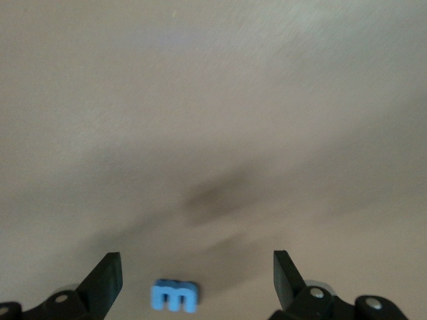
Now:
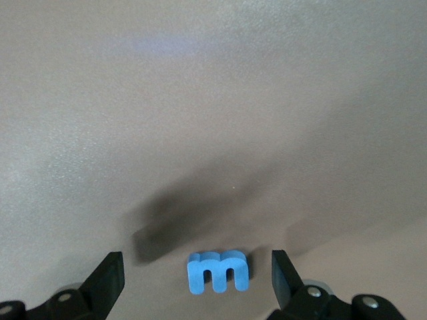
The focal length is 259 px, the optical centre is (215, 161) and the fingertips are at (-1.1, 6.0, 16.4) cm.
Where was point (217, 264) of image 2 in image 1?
[174, 290]
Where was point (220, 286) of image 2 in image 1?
[174, 307]
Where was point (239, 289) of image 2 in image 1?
[188, 311]
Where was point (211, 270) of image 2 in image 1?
[169, 294]
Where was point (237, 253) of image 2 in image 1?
[189, 285]
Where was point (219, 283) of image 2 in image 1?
[173, 305]
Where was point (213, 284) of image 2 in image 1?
[169, 305]
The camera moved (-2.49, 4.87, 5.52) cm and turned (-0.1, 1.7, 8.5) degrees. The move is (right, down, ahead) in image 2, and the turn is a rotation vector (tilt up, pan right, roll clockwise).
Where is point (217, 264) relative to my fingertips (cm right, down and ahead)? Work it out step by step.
Match in image 1: (174, 290)
Lens distortion: small
With the camera's turn undone = (174, 290) rotated by (0.1, -1.7, -8.5) degrees = (186, 295)
Disparity in x = 186 - 217 = -31 px
Pixels from centre = 186 - 215 = -29 px
Depth = (focal length · move right - pixels from centre · move ahead) / disparity = (259 · (-2.49) - (-29) · 5.52) / (-31) = (-644.91 - (-160.08)) / (-31) = -484.83 / (-31) = 15.6 cm
Right of the camera = (x - centre x) · depth / focal length = (217 - 215) · 15.6 / 259 = 0.1 cm
Down from the camera = (y - centre y) · depth / focal length = (264 - 161) · 15.6 / 259 = 6.2 cm
From the fingertips = (right, down, depth) - fingertips = (0.1, 6.2, 15.6) - (-1.1, 6.0, 16.4) = (1.2, 0.2, -0.8) cm
Between the fingers? yes
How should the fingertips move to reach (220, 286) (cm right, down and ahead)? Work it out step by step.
Match in image 1: (174, 307)
Lens distortion: small
With the camera's turn undone = (174, 307) rotated by (0.1, -1.7, -8.5) degrees = (188, 312)
Disparity in x = 188 - 220 = -32 px
Pixels from centre = 188 - 215 = -27 px
Depth = (focal length · move right - pixels from centre · move ahead) / disparity = (259 · (-2.49) - (-27) · 5.52) / (-32) = (-644.91 - (-149.04)) / (-32) = -495.87 / (-32) = 15.5 cm
Right of the camera = (x - centre x) · depth / focal length = (220 - 215) · 15.5 / 259 = 0.3 cm
Down from the camera = (y - centre y) · depth / focal length = (286 - 161) · 15.5 / 259 = 7.5 cm
From the fingertips = (right, down, depth) - fingertips = (0.3, 7.5, 15.5) - (-1.1, 6.0, 16.4) = (1.4, 1.5, -0.9) cm
Between the fingers? maybe
